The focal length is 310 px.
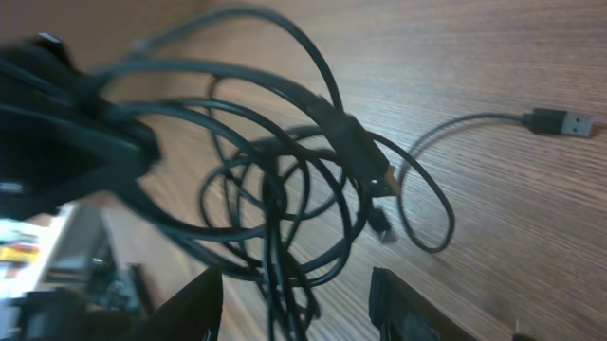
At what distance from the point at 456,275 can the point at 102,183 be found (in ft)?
0.699

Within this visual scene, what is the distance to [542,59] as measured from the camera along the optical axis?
0.697 feet

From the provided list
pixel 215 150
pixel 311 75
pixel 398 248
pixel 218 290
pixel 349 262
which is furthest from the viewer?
pixel 215 150

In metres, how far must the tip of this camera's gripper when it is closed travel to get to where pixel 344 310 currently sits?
0.183

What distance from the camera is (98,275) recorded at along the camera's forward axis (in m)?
2.071

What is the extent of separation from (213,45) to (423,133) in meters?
0.551

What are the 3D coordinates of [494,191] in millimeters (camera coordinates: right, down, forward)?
(131, 15, 207)

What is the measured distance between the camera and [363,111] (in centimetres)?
31.0

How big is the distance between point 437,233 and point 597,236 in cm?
8.4

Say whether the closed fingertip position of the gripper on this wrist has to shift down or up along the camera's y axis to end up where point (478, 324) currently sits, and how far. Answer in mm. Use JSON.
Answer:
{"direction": "down", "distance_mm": 61}

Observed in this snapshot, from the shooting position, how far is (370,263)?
9.92 inches

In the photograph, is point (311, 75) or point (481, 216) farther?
point (311, 75)

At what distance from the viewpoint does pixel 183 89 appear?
0.703m

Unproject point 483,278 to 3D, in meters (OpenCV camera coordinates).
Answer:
(0.117, 0.070, 0.195)

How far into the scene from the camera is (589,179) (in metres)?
0.175

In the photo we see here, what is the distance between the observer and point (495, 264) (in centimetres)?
19.3

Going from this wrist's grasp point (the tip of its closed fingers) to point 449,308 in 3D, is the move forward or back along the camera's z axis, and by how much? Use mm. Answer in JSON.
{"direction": "forward", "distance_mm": 108}

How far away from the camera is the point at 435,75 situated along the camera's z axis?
26.7 cm

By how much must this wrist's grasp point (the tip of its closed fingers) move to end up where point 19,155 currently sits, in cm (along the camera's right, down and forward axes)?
(-11.0, -4.0, 2.5)

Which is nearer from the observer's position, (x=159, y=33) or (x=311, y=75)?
(x=311, y=75)

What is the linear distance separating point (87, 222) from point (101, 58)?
5.835 ft

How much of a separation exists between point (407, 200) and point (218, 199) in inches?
11.23

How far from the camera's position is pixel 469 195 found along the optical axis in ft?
0.711

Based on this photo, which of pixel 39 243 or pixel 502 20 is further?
pixel 39 243

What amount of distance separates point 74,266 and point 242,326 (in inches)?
95.20

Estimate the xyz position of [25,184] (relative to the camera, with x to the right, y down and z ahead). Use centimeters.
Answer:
(-11.4, 0.6, 12.6)

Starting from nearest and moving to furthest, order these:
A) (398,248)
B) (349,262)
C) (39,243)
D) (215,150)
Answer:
(398,248) → (349,262) → (215,150) → (39,243)
